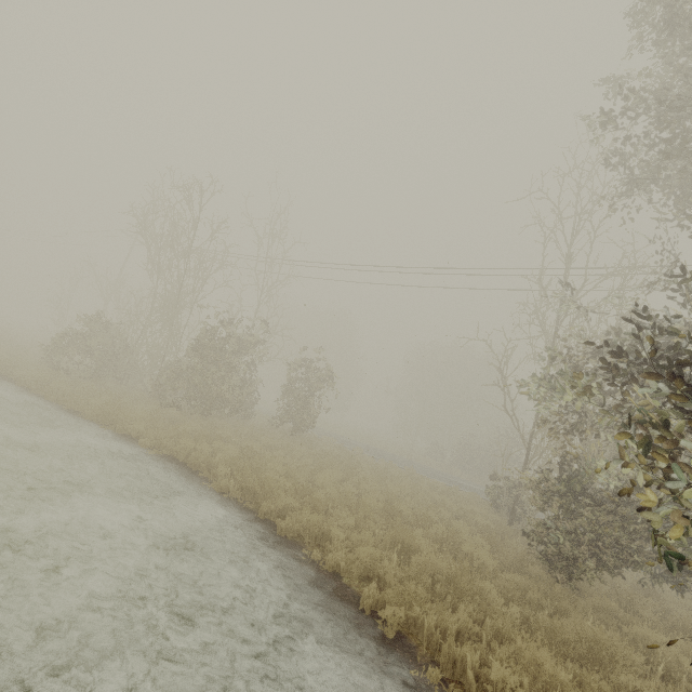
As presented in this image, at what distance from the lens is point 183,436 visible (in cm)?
1118

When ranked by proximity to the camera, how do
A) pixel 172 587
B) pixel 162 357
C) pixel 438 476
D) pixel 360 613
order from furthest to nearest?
pixel 438 476 → pixel 162 357 → pixel 360 613 → pixel 172 587

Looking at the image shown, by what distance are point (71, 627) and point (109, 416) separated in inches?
369

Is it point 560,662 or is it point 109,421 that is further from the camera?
point 109,421

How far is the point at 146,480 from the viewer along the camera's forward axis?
833 cm

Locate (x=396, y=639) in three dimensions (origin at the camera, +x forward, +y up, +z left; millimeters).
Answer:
(5012, -4252, -728)

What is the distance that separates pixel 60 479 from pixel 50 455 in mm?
1474

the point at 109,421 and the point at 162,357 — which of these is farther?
the point at 162,357

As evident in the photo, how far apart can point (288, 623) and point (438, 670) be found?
2.05 m

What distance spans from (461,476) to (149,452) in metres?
25.6

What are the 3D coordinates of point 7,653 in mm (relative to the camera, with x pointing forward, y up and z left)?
(3455, -3072, 3385)

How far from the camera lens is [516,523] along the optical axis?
1502 cm

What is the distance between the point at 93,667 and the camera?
353 centimetres

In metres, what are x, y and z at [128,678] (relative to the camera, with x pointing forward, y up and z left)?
(3.52, -3.38, 2.22)

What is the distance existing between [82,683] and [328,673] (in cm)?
256

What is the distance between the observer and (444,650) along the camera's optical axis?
4676 mm

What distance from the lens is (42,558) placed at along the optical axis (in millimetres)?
4926

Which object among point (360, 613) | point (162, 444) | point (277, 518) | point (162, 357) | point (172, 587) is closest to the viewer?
point (172, 587)

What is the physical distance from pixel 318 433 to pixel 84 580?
74.5 feet

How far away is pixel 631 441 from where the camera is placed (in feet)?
15.4

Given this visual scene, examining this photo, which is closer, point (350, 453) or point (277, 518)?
point (277, 518)

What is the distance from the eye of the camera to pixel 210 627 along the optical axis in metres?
4.42
